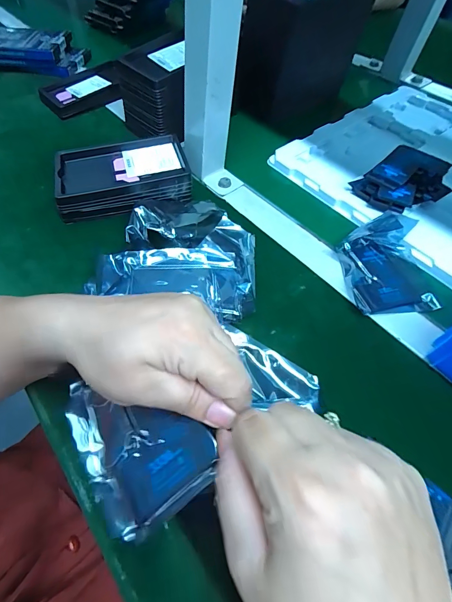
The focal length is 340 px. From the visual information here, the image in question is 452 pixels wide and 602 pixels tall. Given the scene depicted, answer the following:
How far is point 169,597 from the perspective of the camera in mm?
235

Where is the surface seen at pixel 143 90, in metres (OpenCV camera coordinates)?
(-0.117, -0.299, 0.439)

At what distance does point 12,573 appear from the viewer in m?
0.22

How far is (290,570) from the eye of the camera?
0.13m

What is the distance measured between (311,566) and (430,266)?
14.01 inches

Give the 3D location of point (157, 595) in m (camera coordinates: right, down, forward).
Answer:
(-0.047, 0.182, 0.234)

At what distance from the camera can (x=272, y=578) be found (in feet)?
0.43

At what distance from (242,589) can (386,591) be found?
49 millimetres

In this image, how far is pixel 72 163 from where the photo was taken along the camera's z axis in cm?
40.2

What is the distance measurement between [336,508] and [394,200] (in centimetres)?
37.0

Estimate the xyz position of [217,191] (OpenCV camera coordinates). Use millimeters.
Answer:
(-15, -150, 447)

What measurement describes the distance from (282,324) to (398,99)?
49.0 cm

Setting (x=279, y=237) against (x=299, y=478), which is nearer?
(x=299, y=478)

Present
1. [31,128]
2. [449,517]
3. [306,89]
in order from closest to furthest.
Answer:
[449,517] → [31,128] → [306,89]

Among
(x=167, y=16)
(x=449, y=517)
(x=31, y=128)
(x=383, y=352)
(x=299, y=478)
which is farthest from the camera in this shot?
(x=167, y=16)

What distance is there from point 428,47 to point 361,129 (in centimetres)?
51.7

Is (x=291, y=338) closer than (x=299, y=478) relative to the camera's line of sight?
No

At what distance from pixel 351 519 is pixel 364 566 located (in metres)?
0.01

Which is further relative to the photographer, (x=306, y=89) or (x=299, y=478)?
(x=306, y=89)

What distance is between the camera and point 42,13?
1.04 metres

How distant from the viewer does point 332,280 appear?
382 mm

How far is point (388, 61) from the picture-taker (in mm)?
643

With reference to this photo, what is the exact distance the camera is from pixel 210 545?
0.821ft
